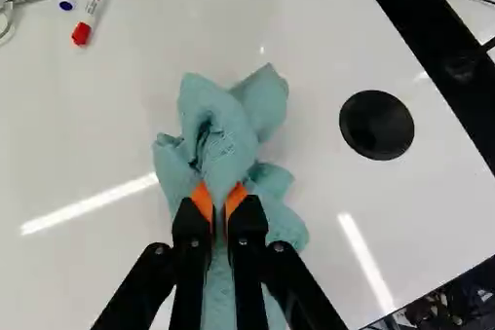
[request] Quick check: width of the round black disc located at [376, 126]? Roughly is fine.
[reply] 4 in
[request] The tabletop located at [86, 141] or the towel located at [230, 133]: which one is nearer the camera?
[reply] The towel
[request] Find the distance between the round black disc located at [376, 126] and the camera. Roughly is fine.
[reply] 11 in
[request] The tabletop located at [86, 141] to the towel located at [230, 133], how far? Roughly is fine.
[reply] 9 in
